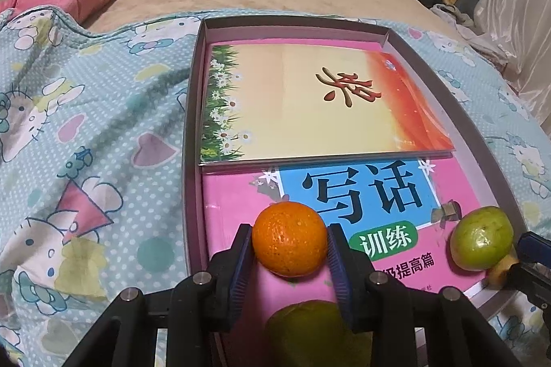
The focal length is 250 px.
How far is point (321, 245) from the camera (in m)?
0.11
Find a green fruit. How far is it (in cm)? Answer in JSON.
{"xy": [313, 344], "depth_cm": 7.6}
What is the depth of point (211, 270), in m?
0.09
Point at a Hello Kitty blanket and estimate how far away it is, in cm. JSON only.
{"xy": [93, 138], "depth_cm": 12.9}
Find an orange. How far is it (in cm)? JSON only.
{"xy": [288, 233], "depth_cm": 10.7}
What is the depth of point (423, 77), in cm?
22.9
